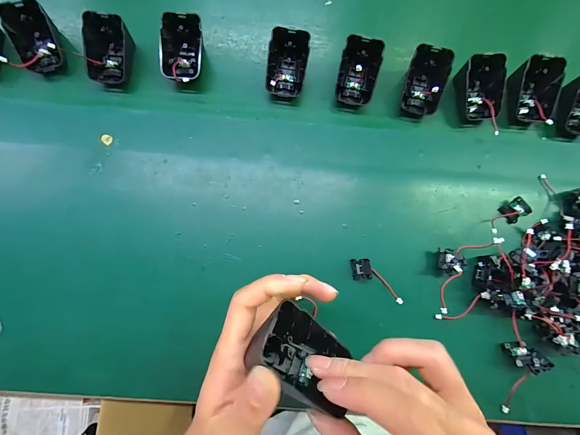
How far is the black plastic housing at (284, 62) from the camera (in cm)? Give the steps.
Edges: (291, 29), (280, 97)
Real size ≈ 8.0 cm
Apparent size = √((291 − 280)² + (97 − 29)²) = 69 px
Focal length ≈ 270 px
Distance from the camera = focal length × real size / apparent size = 270 × 8.0 / 69 = 31.3 cm
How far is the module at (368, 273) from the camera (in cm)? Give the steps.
Edges: (360, 258), (400, 304)
Real size ≈ 6.1 cm
Apparent size = √((400 − 360)² + (304 − 258)²) = 61 px
Distance from the camera = focal length × real size / apparent size = 270 × 6.1 / 61 = 27.0 cm
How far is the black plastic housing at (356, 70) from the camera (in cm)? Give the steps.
Edges: (365, 37), (350, 106)
Real size ≈ 8.1 cm
Apparent size = √((365 − 350)² + (106 − 37)²) = 71 px
Distance from the camera = focal length × real size / apparent size = 270 × 8.1 / 71 = 30.8 cm
